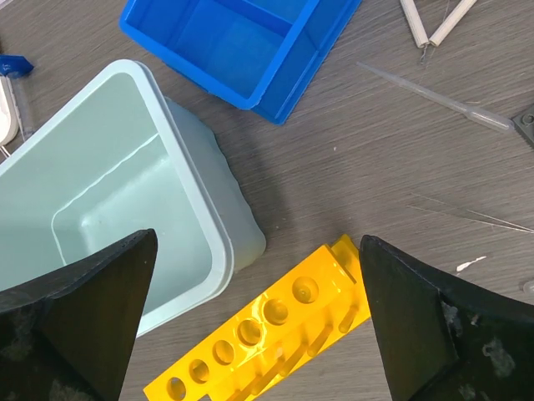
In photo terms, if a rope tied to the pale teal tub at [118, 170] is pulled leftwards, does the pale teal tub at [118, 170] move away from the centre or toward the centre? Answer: Away from the centre.
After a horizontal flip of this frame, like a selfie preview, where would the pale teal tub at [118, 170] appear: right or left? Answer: Right.
